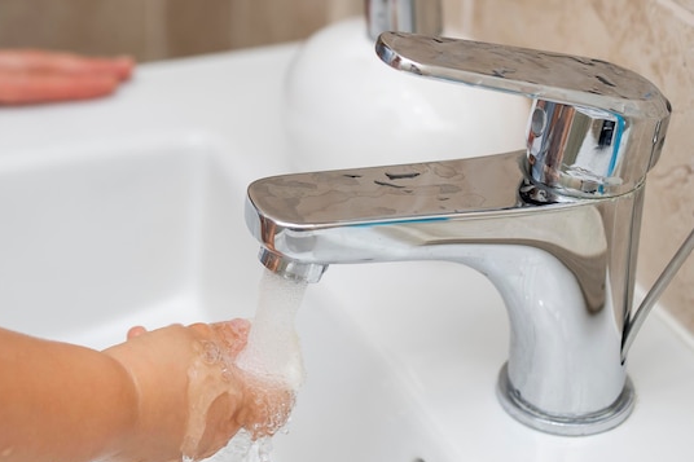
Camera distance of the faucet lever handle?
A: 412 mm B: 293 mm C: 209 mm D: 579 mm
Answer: D
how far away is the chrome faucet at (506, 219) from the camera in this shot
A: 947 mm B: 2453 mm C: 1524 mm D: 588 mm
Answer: D
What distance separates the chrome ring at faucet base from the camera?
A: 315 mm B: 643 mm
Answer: B
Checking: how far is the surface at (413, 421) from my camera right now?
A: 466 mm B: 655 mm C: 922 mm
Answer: B
